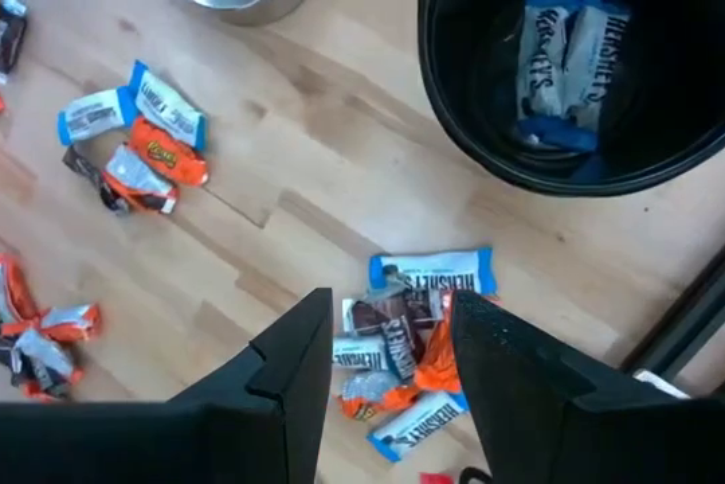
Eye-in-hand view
One statement says the black cup is right of the image centre; another says it is left. Which should be accepted, the second or the first?
Answer: the first
Someone faces the lens and wants the orange candy at pixel (168, 155). Starting from the black cup, which way should they reach, their right or left?
Answer: right
Dragging both straight at the camera, does the orange candy at pixel (168, 155) reach it after the black cup?
Answer: yes
Which direction should the black cup be pushed, away from the camera or toward the camera, so it ends up the same distance from the lens as the orange candy at pixel (168, 155)?
Answer: away from the camera
With a gradient filter shading the upper part of the frame, which of the orange candy at pixel (168, 155) or the black cup receives heavier shading?
Answer: the black cup
